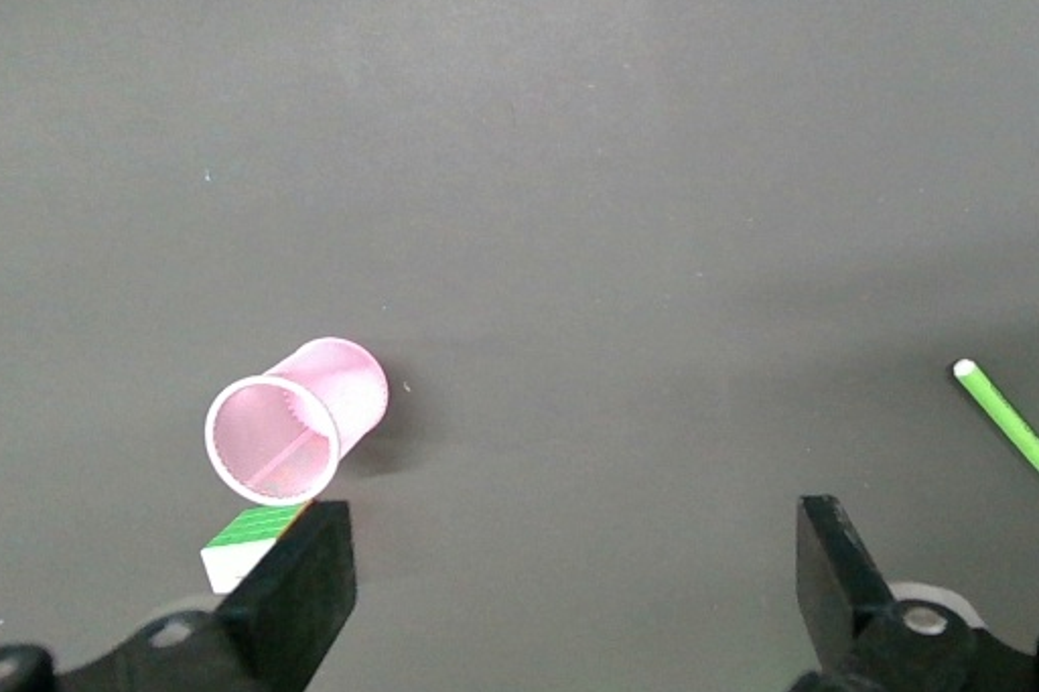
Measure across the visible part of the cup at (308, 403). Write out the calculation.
Actual size ≈ 12.4 cm
Endpoints: (228, 484), (363, 349)
Apparent size = √((363 − 228)² + (484 − 349)²) = 191 px
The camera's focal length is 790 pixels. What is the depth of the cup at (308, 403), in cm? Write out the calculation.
Distance from the camera = focal length × actual size / apparent size = 790 × 12.4 / 191 = 51.3 cm
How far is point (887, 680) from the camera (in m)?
0.093
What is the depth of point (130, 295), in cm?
58.9
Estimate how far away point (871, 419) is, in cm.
56.3
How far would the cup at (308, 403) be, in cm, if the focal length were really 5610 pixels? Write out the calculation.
Distance from the camera = focal length × actual size / apparent size = 5610 × 12.4 / 191 = 364.2 cm
